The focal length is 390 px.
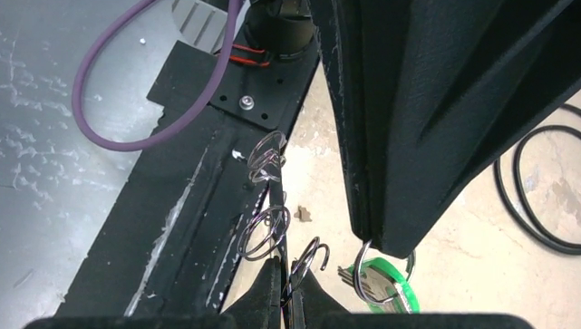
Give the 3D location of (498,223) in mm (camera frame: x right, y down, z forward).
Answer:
(210, 60, 392)

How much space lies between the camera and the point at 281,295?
9.7cm

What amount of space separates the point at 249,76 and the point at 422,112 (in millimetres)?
301

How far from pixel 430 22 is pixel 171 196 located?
0.946ft

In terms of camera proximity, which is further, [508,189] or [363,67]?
[508,189]

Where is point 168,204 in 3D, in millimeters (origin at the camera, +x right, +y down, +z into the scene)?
(-101, 33, 324)

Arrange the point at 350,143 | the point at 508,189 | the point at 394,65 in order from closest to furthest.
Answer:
the point at 394,65 → the point at 350,143 → the point at 508,189

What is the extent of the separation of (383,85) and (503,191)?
38.1 centimetres

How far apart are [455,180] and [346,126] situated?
0.034 metres

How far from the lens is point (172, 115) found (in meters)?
0.346

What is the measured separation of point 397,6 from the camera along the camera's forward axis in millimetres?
70

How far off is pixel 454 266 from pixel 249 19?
11.75 inches

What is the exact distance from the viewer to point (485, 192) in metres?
0.400

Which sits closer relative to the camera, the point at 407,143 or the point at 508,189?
the point at 407,143

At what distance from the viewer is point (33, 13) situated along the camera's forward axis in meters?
0.347

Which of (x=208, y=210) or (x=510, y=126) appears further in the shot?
(x=208, y=210)

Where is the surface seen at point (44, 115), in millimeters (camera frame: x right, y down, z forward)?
(-201, -40, 323)

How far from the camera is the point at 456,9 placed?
7.5 centimetres

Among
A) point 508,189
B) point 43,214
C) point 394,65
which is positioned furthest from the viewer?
point 508,189

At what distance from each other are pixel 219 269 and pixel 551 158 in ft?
1.240

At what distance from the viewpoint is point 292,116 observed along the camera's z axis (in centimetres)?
37.6

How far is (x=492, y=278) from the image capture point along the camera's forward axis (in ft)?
1.223

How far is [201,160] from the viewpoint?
0.342 meters
